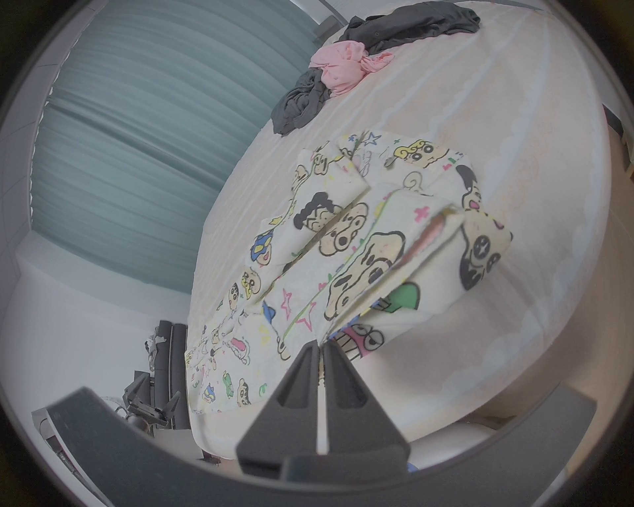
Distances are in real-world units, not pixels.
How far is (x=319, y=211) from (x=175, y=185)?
1763 millimetres

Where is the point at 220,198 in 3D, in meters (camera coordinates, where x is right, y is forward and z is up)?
(-0.607, 0.970, 0.350)

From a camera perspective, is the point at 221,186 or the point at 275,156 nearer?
the point at 275,156

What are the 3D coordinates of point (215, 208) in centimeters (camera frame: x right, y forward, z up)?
(-67.7, 102.5, 30.6)

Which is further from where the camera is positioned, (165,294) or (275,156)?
(165,294)

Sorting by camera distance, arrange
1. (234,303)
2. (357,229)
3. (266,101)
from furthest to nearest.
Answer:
1. (266,101)
2. (234,303)
3. (357,229)

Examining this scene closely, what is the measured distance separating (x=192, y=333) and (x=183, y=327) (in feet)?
5.529

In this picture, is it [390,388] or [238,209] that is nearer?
[390,388]

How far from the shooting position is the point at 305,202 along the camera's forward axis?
0.571 feet

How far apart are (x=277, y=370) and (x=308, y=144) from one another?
370 millimetres

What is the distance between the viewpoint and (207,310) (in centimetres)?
41.6

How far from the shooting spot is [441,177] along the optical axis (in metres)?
0.101

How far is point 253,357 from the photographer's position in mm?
181

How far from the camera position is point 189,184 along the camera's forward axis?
1271 mm

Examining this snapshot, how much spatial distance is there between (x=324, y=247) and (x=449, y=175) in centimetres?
10.9

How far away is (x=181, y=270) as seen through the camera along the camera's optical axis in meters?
1.765

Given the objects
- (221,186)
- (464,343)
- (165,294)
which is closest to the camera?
(464,343)

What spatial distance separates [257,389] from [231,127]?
5.502 feet

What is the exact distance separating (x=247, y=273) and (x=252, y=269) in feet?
0.036

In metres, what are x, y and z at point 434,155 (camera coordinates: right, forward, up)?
(0.099, 0.114, 0.083)

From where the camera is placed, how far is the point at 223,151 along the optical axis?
123.0cm

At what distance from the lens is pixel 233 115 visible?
3.525 ft

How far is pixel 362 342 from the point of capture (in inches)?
4.05
